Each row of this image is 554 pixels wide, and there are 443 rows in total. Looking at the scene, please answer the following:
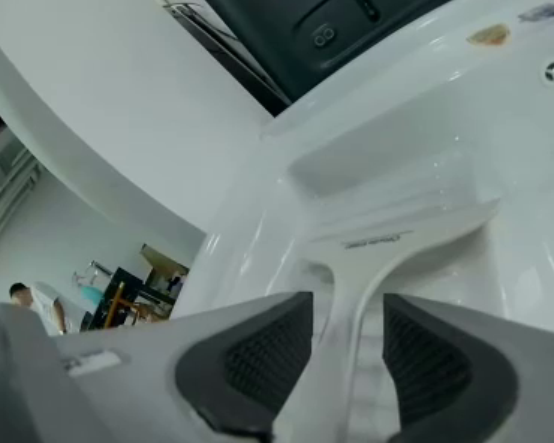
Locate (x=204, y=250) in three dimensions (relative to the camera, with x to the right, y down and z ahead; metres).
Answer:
(-0.074, 0.030, 0.242)

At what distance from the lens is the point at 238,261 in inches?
8.22

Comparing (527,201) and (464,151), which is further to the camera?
(464,151)

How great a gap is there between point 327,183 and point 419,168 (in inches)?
3.99

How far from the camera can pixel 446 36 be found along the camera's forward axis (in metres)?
0.129

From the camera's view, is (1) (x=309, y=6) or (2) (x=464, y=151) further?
(1) (x=309, y=6)

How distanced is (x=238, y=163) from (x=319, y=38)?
34.9cm

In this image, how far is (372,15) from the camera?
324 mm

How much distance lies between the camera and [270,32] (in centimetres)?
40.8

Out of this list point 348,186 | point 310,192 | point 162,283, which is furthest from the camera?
point 162,283

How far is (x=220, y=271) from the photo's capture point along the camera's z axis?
21.3 cm

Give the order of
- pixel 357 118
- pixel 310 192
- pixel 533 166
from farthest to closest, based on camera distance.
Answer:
pixel 310 192 → pixel 357 118 → pixel 533 166

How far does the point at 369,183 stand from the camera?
209mm

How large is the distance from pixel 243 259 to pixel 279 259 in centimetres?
3.5

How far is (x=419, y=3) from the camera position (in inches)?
10.87

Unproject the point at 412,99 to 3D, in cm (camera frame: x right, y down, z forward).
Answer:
(10.6, -9.8, 14.2)

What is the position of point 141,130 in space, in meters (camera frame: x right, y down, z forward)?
(-0.155, -0.092, 0.235)

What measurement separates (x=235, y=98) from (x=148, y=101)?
13.3 cm

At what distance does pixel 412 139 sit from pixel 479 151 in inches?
2.35

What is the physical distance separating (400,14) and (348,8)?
0.118m

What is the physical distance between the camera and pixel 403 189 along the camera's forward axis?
17.4 cm

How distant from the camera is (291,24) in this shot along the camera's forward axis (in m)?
0.381

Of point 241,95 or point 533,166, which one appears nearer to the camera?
point 533,166
